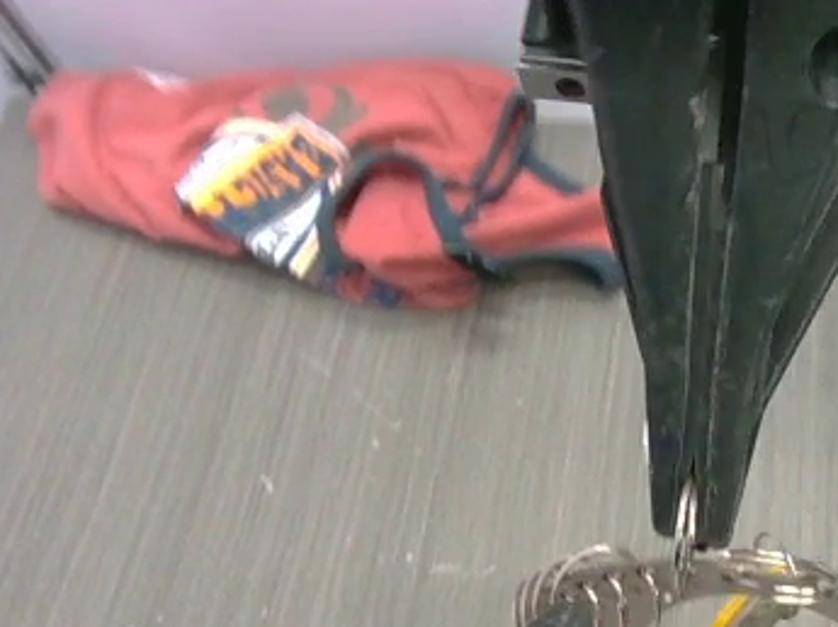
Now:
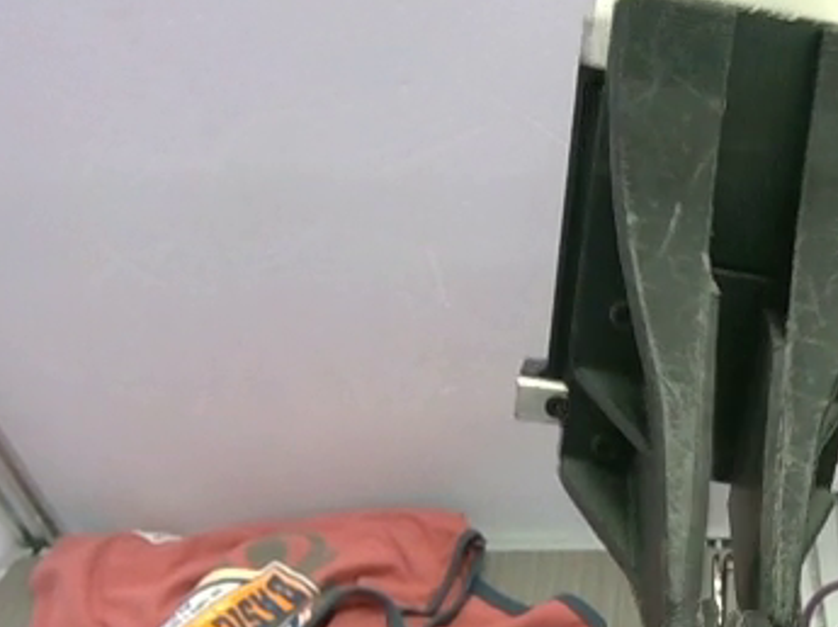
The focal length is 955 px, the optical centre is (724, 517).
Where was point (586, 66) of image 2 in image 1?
out of view
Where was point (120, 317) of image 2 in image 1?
out of view
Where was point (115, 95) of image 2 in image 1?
out of view
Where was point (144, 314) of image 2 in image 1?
out of view
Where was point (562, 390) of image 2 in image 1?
moved
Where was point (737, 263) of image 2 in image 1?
out of view
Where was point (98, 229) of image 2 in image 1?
out of view
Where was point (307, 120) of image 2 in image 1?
out of view
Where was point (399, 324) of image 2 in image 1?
out of view
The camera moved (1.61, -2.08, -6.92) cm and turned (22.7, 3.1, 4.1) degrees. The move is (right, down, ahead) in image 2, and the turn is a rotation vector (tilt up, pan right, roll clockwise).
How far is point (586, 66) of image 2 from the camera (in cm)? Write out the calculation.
In image 1: out of view, so can't triangulate
Depth ≈ 19.4 cm
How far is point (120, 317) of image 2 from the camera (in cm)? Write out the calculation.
In image 1: out of view, so can't triangulate
Depth ≈ 76.2 cm
